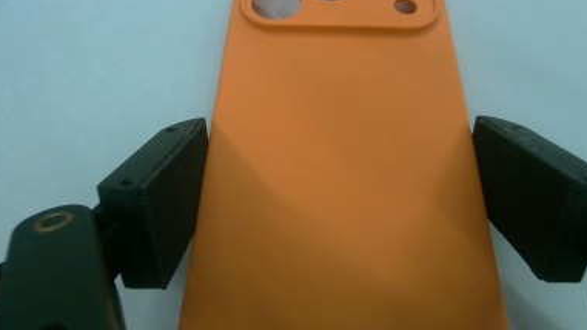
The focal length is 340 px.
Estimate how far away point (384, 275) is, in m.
0.07
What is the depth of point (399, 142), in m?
0.08
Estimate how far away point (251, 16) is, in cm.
10.1
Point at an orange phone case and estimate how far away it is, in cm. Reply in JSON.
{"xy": [341, 241], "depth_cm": 7.4}
